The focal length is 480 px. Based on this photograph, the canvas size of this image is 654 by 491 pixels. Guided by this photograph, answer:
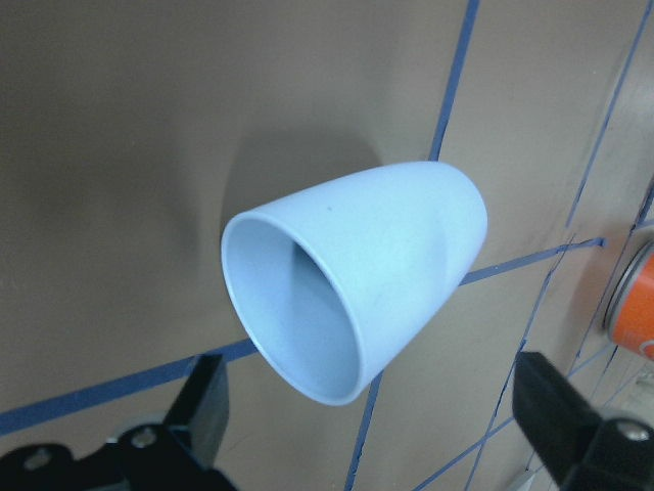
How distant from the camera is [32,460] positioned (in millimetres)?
90

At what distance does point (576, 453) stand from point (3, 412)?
17.7cm

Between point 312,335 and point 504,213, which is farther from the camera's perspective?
point 504,213

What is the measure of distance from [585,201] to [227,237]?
398 millimetres

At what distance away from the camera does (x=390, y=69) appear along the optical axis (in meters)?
0.223

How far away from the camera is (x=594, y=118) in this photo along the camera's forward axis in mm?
400

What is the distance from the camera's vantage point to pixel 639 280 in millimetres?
657

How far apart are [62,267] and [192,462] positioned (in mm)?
102

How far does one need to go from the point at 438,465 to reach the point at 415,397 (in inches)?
5.85

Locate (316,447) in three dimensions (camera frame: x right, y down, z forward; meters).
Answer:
(-0.012, 0.131, 0.308)

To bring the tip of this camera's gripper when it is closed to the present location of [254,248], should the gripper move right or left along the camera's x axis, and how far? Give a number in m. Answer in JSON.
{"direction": "left", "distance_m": 0.044}

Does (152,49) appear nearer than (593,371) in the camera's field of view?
Yes

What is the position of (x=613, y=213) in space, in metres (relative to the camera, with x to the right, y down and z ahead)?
(0.314, -0.034, 0.538)

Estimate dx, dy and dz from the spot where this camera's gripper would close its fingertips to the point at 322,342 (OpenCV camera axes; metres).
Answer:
(-0.017, 0.004, 0.048)

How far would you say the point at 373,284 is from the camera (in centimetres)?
15.8

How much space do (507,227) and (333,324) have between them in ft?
0.697

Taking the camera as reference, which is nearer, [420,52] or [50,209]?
[50,209]

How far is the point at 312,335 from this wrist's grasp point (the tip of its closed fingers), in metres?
0.055

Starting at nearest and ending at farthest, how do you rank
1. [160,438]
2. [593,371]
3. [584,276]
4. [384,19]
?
[160,438]
[384,19]
[584,276]
[593,371]

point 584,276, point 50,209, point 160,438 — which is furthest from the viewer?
point 584,276

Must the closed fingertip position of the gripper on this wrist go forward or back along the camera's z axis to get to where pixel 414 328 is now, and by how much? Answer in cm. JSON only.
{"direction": "forward", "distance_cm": 2.3}

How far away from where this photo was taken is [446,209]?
0.195 meters

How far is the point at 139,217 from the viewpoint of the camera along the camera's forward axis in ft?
0.554

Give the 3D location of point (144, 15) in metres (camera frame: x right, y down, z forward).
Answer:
(-0.058, -0.070, 0.146)

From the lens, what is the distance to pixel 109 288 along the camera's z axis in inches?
6.77

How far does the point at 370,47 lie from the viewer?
8.24 inches

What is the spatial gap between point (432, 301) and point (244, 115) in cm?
10.2
